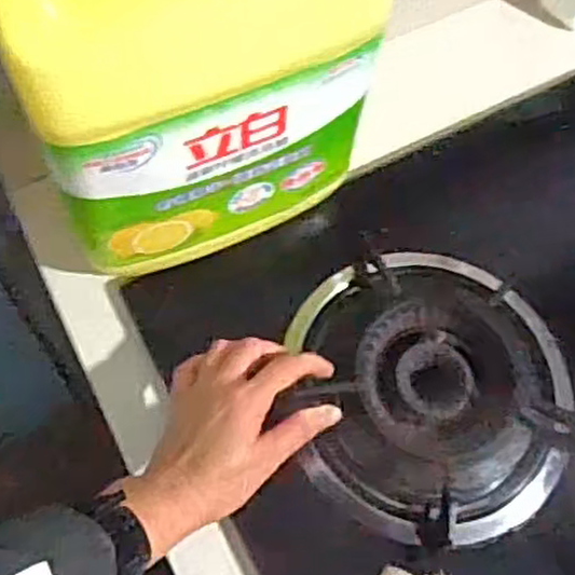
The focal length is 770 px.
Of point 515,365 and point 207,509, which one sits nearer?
point 207,509

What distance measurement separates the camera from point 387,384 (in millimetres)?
570

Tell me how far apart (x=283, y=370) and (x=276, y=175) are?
13.6cm

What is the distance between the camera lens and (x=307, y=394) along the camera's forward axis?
0.57 meters

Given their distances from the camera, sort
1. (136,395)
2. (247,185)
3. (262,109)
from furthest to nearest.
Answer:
(136,395) > (247,185) > (262,109)

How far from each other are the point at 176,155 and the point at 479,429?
0.30m

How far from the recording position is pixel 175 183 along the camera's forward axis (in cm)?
48.7

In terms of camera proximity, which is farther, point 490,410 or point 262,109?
point 490,410

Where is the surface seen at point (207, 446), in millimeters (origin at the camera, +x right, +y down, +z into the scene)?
(-49, 97, 478)

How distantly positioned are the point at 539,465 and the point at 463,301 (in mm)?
131

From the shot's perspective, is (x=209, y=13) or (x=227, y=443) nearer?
(x=209, y=13)

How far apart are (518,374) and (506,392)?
0.057 ft

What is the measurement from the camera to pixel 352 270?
627 millimetres

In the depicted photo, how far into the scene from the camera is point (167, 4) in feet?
1.32

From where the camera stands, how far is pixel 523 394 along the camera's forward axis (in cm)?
58.2

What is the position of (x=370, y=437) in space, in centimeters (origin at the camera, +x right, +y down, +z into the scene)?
(5.9, 10.7, 56.0)

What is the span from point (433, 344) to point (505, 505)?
0.405 feet

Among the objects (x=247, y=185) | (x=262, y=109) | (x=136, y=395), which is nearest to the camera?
(x=262, y=109)

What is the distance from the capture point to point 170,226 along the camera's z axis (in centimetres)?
54.5

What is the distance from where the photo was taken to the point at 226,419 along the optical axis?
486mm

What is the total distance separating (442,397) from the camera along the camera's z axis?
1.885 ft

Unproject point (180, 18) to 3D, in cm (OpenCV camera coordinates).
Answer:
(-5.8, -14.6, 40.9)
